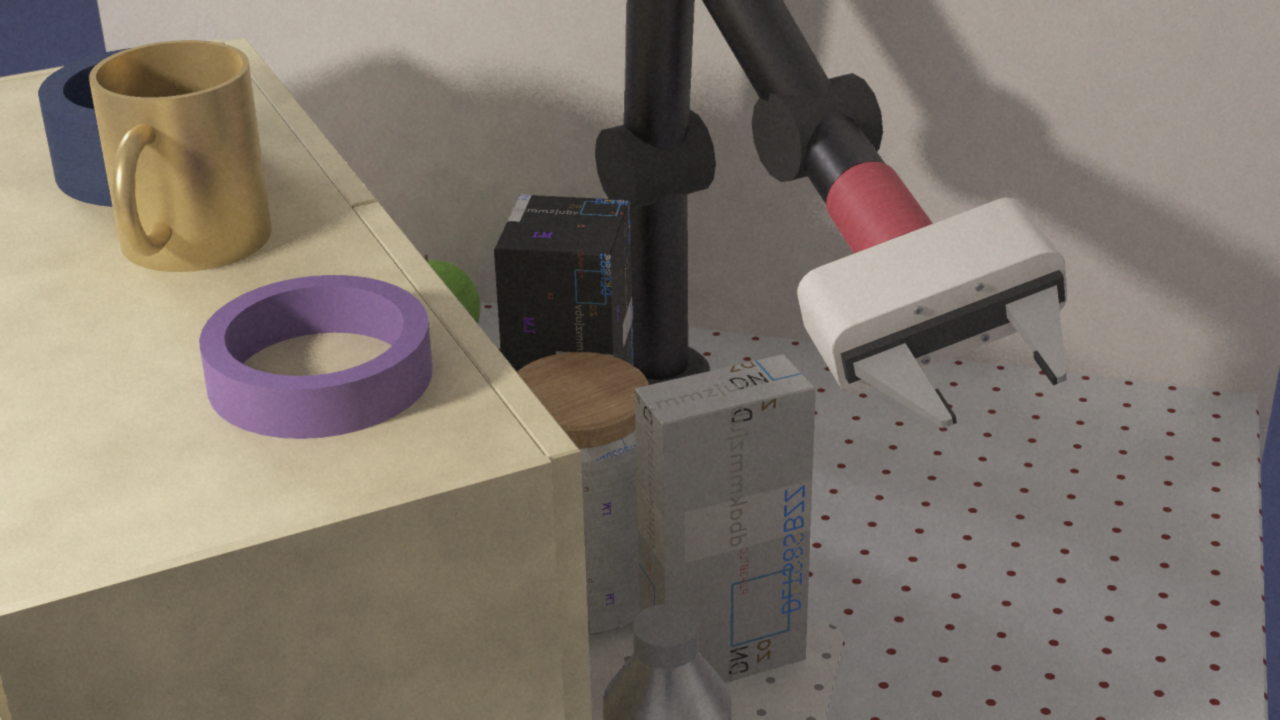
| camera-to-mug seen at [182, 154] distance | 858 millimeters |
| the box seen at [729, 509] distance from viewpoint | 967 millimeters |
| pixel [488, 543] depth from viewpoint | 749 millimeters |
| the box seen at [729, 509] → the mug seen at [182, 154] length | 330 millimeters |
